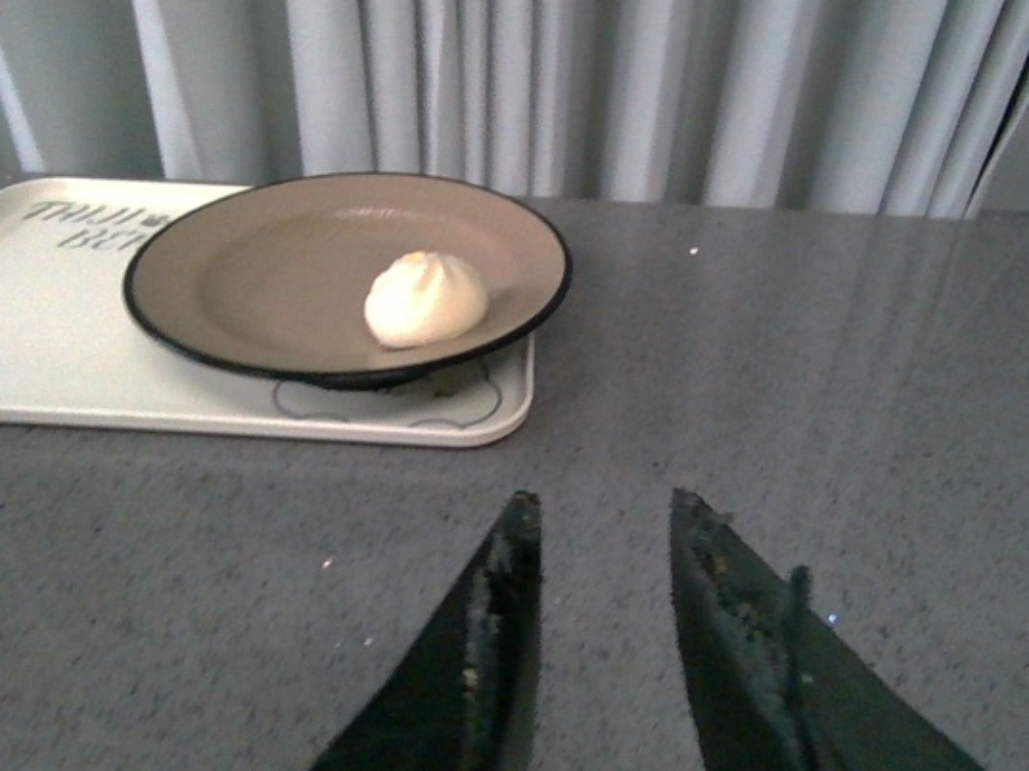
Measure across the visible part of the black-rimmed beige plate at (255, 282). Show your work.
Physical size ≈ 21.8 cm
Edges: (125, 280), (568, 280)
Size in the image = 568 - 125 = 443 px
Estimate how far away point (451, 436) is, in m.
0.35
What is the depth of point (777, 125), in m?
0.60
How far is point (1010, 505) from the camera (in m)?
0.34
